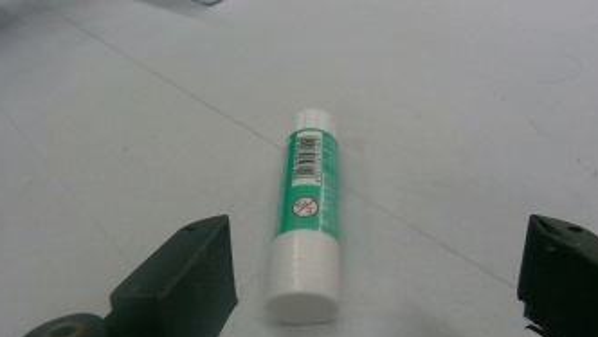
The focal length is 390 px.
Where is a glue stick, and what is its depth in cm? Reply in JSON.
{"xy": [303, 285], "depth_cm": 12.9}
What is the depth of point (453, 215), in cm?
16.7
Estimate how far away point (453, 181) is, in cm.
17.9
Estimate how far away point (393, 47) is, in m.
0.254
